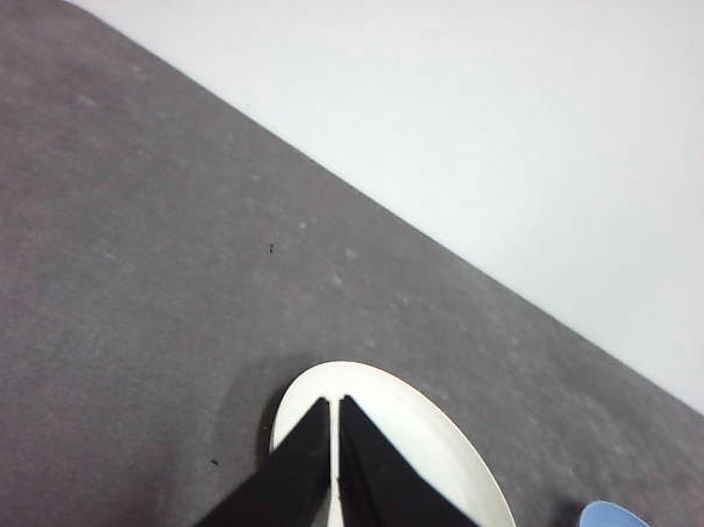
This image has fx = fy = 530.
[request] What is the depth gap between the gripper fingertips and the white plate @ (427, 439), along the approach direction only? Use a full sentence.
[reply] The approach depth from the fingertips to the white plate @ (427, 439) is about 250 mm.
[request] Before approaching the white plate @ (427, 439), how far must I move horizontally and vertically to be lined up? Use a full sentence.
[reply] The horizontal and vertical correction to target the white plate @ (427, 439) is 72 mm to the right and 193 mm down.
